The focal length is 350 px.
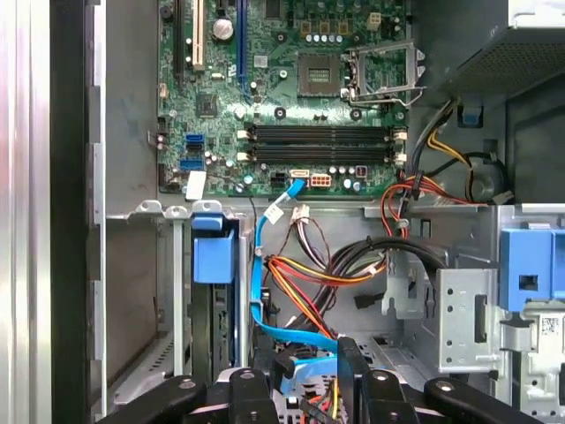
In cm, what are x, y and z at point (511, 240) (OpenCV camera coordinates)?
(12.7, 1.3, 19.1)

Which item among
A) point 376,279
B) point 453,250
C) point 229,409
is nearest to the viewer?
point 229,409

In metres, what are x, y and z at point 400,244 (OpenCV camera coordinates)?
(0.098, 0.023, 0.289)

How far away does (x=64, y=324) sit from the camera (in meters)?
0.186

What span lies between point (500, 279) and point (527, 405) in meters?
0.077

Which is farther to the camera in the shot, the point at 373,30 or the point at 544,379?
the point at 373,30

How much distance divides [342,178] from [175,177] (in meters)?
0.163

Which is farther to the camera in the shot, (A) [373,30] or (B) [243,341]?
(A) [373,30]

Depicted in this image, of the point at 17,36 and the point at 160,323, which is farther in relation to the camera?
the point at 160,323

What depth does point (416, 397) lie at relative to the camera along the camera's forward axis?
0.353ft

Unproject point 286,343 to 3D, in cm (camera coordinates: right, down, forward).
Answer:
(0.3, 10.7, 29.4)

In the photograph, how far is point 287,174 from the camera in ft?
1.100

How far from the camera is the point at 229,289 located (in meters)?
0.211

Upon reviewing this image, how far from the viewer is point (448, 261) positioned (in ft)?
0.845

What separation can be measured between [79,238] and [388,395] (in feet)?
0.554

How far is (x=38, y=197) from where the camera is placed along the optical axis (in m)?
0.187

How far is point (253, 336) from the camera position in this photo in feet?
0.849

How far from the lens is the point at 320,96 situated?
0.342 m

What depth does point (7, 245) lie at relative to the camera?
18.8cm

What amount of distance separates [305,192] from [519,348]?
210 mm

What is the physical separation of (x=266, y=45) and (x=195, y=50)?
6.8 centimetres

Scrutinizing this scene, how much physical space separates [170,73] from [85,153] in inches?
7.23

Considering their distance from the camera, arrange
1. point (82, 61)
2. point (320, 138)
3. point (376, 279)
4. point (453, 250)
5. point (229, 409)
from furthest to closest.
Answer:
1. point (376, 279)
2. point (320, 138)
3. point (453, 250)
4. point (82, 61)
5. point (229, 409)
